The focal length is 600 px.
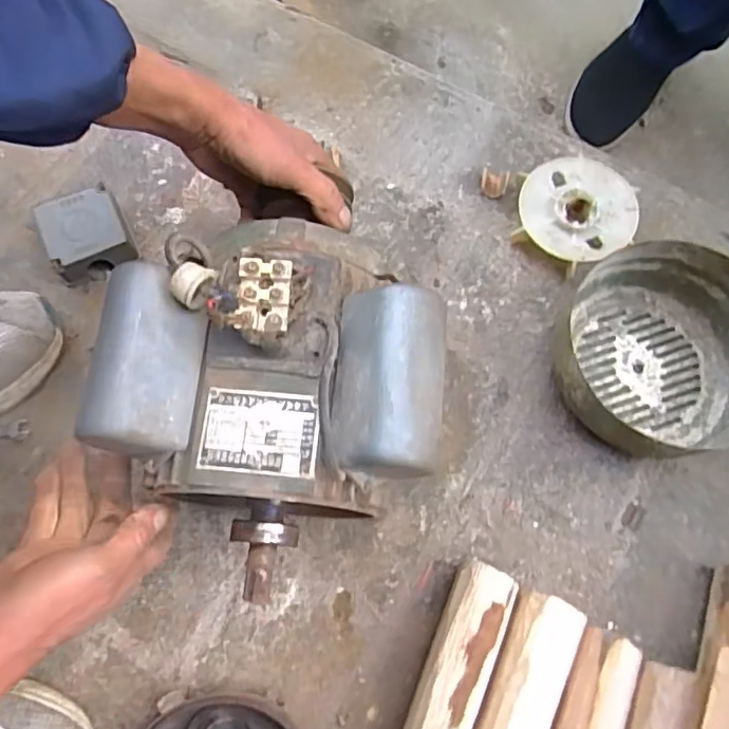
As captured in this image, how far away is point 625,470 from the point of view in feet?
1.719

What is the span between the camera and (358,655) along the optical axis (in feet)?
1.585

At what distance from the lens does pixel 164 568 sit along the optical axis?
0.496 m

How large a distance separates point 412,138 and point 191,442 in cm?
42.0

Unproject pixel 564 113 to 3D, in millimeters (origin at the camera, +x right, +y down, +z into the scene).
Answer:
(276, -345, 827)

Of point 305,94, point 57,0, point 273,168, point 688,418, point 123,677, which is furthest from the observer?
point 305,94

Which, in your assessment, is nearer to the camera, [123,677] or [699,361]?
[123,677]

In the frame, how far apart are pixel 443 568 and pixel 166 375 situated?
0.281 metres

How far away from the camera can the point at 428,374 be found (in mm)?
349

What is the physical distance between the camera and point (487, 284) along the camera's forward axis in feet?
1.881

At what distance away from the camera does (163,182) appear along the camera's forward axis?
603mm

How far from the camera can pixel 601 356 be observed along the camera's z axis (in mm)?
549

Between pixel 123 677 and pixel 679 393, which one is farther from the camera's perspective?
pixel 679 393

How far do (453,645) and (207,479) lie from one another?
226 mm

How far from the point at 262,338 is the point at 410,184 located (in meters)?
0.324

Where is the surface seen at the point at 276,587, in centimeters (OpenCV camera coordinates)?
(-7.3, 18.4, 49.4)

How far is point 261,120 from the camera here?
42.8cm

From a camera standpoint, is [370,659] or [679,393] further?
[679,393]

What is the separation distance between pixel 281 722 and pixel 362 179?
1.589 feet

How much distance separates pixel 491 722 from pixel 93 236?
51.2 cm

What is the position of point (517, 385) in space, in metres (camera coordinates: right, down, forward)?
(0.138, 0.019, 0.543)

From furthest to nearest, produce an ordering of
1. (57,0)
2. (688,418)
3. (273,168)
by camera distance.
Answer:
(688,418) > (273,168) > (57,0)

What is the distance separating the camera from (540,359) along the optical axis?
21.72 inches
